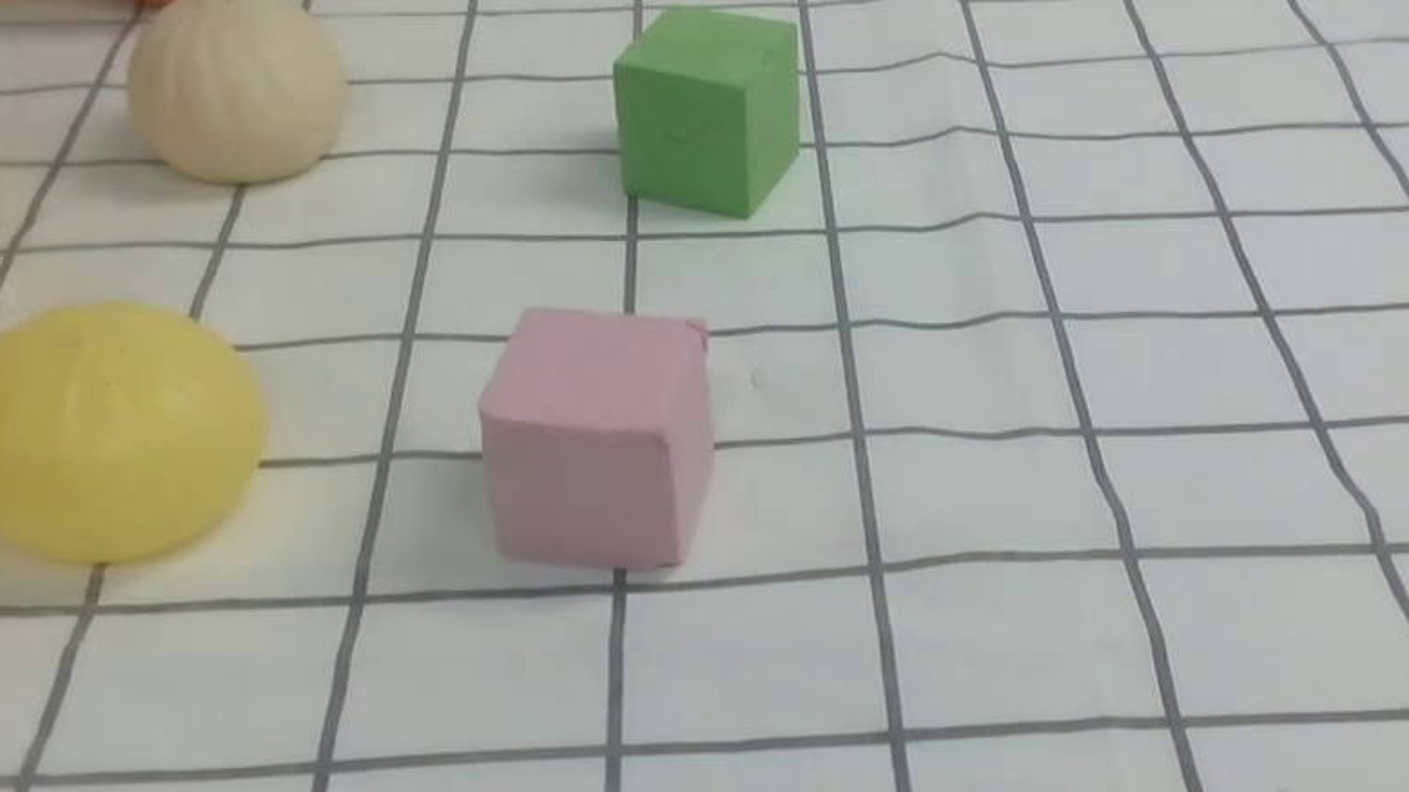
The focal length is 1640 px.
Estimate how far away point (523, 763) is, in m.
0.28
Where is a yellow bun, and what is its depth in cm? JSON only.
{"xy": [107, 401], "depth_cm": 29.1}
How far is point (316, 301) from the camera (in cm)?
37.2
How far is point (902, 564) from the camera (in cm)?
30.9
